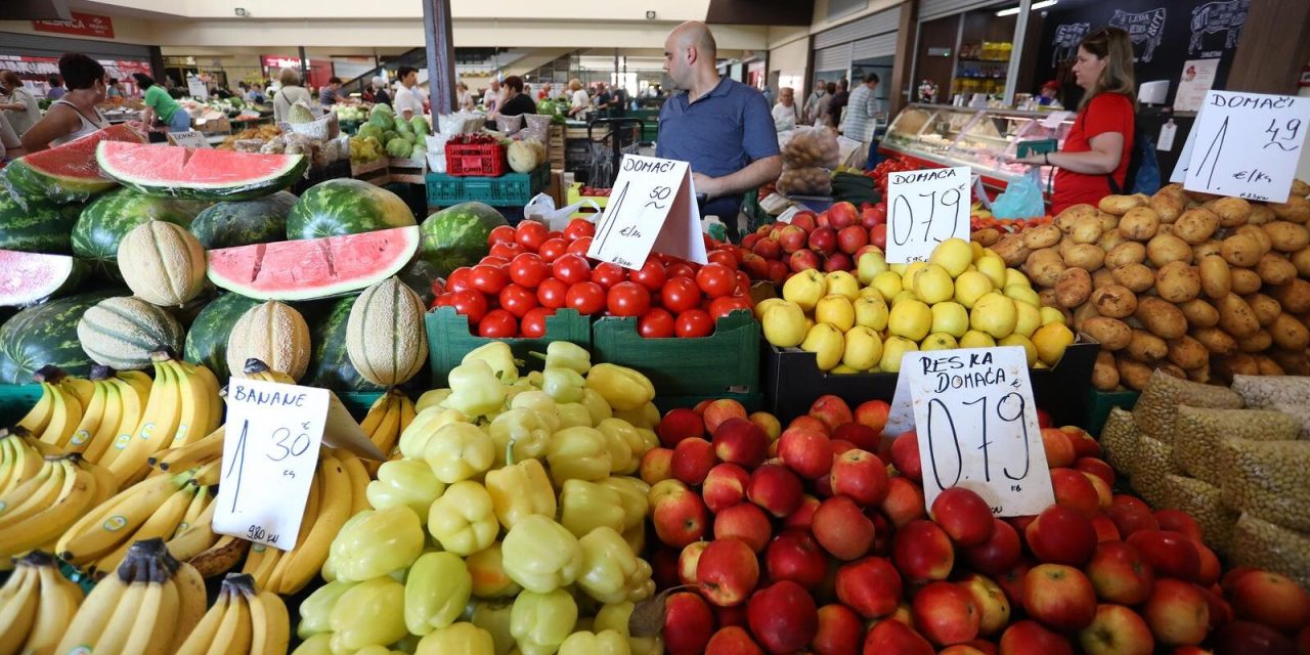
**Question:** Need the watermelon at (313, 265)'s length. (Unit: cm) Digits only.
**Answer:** 38.9

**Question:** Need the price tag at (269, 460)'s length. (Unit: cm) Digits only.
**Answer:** 19.5

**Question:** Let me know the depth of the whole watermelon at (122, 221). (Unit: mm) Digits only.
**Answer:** 1524

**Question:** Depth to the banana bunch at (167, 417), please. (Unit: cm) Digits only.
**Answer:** 115.5

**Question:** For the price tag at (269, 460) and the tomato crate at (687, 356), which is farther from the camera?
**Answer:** tomato crate

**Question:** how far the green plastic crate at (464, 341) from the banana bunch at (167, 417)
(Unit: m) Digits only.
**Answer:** 0.454

